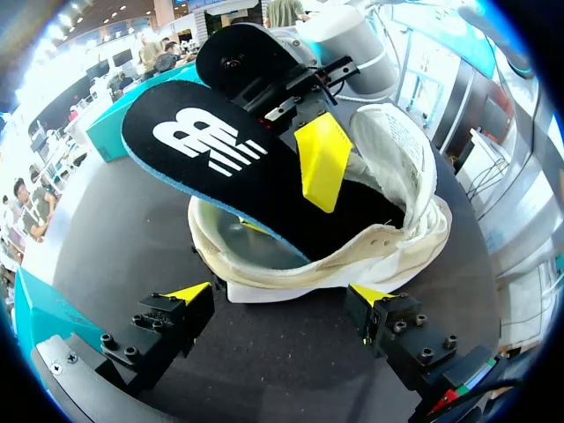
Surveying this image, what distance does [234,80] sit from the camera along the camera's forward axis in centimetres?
11.5

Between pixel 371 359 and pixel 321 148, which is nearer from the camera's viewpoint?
pixel 321 148

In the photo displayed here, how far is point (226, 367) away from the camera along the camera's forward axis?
0.456 feet

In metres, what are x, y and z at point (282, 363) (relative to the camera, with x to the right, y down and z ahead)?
(0.002, 0.146, 0.142)

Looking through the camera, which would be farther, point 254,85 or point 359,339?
point 359,339

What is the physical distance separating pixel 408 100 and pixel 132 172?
3.584 meters

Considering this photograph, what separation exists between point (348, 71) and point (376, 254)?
13.0 cm

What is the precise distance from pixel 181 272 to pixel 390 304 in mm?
217

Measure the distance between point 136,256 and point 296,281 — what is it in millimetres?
241

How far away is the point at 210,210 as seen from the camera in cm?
10.9

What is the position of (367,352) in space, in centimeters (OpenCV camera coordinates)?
(9.1, 14.2, 14.0)

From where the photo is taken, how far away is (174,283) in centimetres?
19.0

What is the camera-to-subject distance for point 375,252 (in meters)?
0.111

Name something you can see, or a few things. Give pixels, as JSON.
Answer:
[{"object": "shoe", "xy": [396, 149]}]

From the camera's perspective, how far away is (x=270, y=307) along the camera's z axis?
0.578 feet

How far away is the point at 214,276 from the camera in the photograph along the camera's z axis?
19.6 centimetres

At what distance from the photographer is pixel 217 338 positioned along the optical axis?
157 millimetres

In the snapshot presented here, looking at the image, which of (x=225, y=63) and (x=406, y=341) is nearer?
(x=406, y=341)
